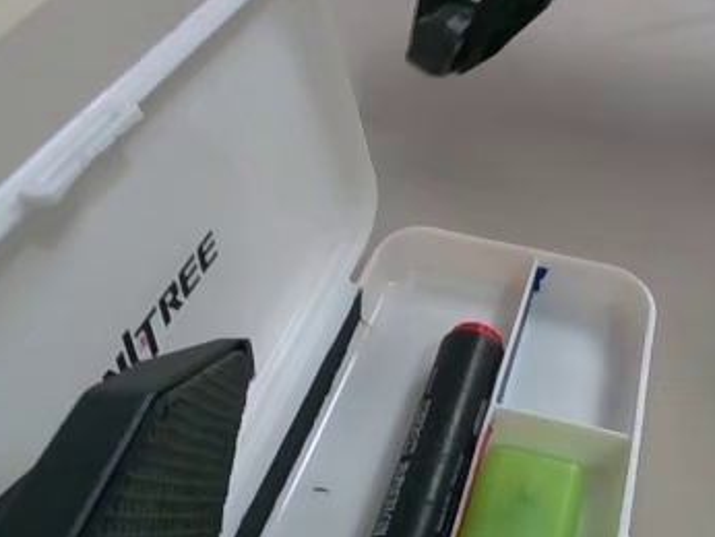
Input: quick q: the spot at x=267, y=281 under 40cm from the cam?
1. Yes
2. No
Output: 1.
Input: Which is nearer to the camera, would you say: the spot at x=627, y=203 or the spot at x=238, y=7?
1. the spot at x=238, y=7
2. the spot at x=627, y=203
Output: 1.
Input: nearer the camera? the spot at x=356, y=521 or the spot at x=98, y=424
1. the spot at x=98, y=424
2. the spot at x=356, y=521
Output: 1.
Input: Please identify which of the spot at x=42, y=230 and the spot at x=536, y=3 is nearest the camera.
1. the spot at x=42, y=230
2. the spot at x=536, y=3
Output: 1.
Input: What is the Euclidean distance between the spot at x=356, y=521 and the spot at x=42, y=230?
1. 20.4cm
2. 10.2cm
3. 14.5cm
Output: 2.
